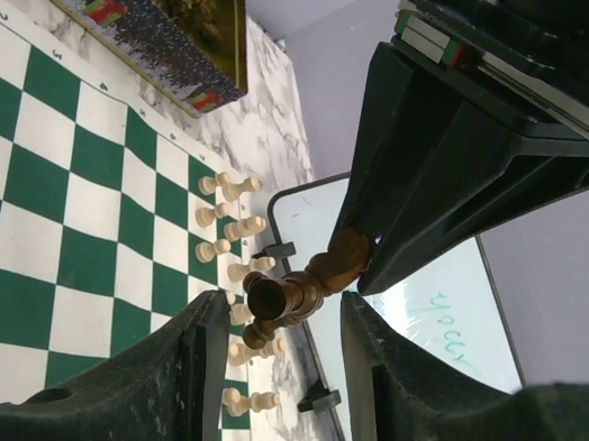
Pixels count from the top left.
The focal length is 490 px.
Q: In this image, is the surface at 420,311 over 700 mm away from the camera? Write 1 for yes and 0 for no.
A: 0
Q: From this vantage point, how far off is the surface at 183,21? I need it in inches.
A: 18.3 in
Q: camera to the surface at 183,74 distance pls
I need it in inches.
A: 15.7 in
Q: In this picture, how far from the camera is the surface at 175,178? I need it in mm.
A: 395 mm
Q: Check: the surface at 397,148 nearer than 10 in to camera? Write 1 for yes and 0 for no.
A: 1
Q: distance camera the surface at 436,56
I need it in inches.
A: 5.7 in
